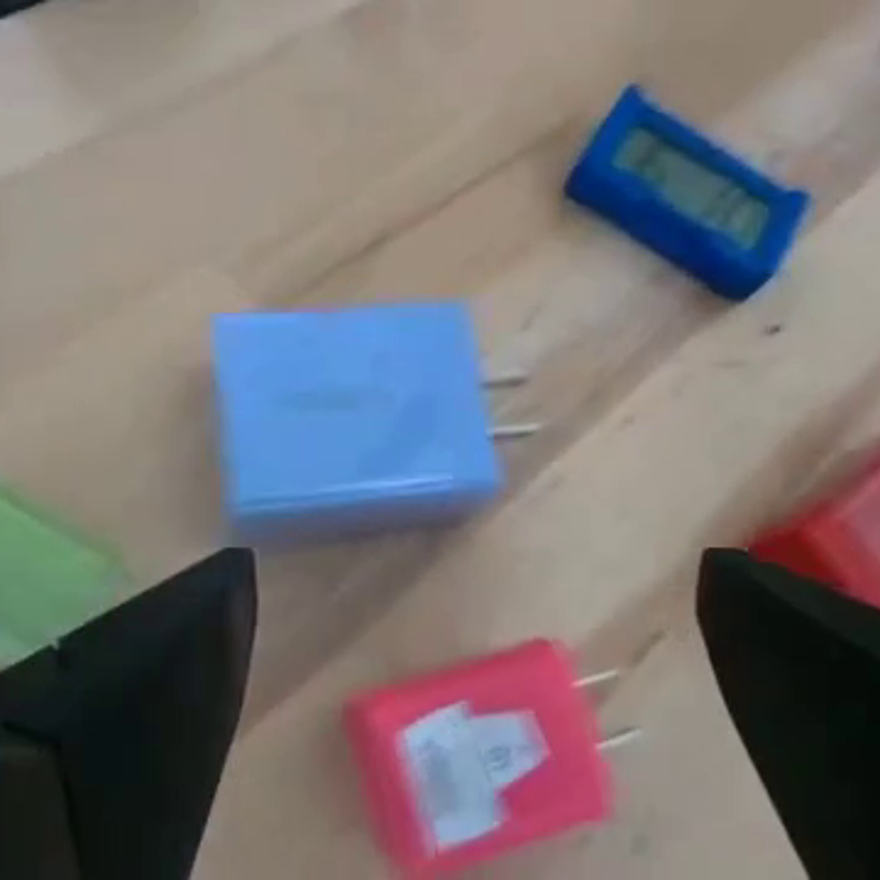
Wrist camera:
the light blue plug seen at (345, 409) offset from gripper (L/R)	2 cm left
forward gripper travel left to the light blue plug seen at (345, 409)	5 cm
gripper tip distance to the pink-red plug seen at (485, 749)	4 cm
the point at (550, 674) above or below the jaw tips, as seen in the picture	below
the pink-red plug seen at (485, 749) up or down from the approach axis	down
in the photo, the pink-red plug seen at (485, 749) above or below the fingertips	below
